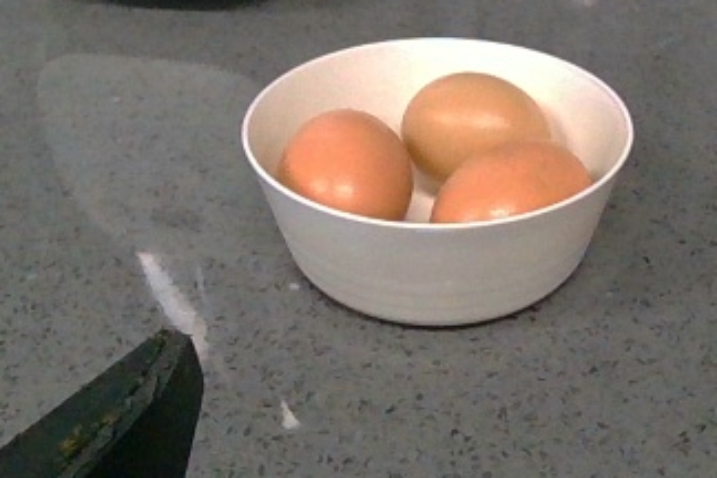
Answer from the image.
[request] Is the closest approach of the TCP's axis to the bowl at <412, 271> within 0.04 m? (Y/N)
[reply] N.
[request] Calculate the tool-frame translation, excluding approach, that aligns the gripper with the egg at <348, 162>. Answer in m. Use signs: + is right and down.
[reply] -0.045, 0.062
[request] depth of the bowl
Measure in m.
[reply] 0.236
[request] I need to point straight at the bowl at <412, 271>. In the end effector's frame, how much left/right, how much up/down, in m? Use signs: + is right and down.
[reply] -0.024, 0.074
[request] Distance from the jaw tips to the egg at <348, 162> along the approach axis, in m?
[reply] 0.151
